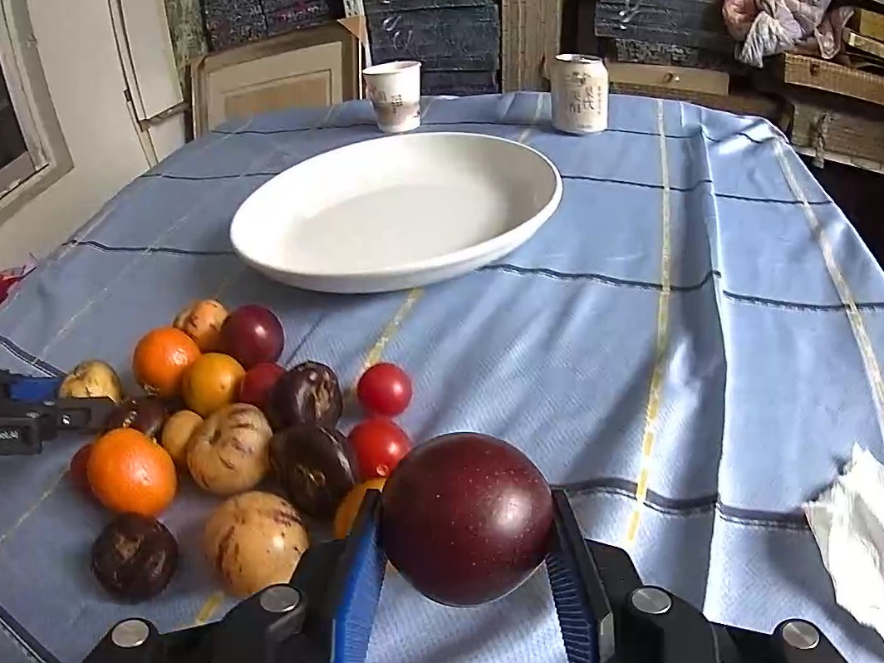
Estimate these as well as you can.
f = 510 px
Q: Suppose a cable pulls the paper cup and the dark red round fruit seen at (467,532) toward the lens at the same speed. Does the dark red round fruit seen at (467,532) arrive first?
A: yes
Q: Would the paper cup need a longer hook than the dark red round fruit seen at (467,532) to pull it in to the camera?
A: yes
